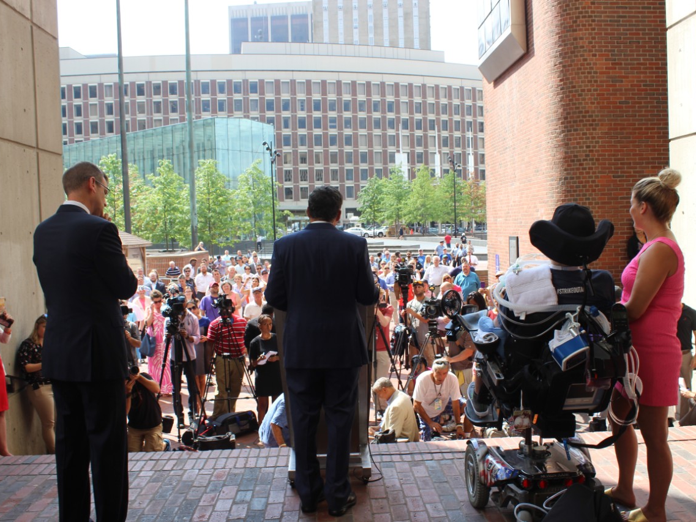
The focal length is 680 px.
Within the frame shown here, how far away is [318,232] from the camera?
3.92 metres

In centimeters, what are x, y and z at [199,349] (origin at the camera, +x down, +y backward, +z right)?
(134, -1047, -226)

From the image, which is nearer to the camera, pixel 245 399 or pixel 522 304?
pixel 522 304

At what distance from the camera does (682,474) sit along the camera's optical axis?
4397 mm

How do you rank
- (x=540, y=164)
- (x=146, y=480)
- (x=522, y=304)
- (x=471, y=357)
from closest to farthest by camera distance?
(x=522, y=304) → (x=146, y=480) → (x=471, y=357) → (x=540, y=164)

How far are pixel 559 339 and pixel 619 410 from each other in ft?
2.22

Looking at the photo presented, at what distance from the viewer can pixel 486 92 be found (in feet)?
55.0

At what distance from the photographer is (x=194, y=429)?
25.9 feet

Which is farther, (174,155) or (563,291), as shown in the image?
(174,155)

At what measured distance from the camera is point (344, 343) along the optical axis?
3.86 metres

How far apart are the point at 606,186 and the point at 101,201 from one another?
994 centimetres

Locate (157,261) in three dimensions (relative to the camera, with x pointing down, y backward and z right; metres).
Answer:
(0.03, -29.74, -8.22)

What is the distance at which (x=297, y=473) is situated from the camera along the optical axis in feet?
13.2

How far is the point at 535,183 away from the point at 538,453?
995 cm

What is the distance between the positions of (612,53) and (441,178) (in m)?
66.6

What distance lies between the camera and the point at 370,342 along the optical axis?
484cm

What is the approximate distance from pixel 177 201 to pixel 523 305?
42.8m

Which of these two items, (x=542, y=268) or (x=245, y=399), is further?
(x=245, y=399)

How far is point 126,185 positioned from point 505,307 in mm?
24644

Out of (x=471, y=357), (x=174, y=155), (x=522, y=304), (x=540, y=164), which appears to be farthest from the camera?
(x=174, y=155)

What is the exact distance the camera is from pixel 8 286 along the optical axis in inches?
267

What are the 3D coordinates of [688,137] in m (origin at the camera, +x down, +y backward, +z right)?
(-1.42, -7.80, 3.94)

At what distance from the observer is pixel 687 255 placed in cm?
801
